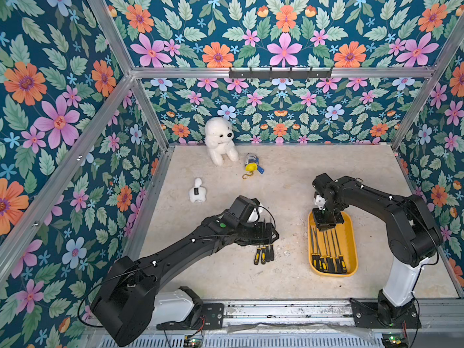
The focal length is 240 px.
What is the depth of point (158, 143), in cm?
122.7
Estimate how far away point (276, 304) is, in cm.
77.8
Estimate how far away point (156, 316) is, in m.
0.514
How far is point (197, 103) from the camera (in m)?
1.081
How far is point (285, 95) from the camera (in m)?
1.056
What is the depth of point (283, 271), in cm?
84.5
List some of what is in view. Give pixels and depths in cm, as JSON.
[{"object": "yellow blue small toy", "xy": [251, 162], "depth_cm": 109.9}, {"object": "white plush seal toy", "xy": [219, 134], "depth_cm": 103.2}]
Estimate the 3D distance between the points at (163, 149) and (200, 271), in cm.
68.9
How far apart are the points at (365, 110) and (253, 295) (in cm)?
91.4
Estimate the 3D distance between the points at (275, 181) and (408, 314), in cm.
65.9
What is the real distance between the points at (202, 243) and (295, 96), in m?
0.759
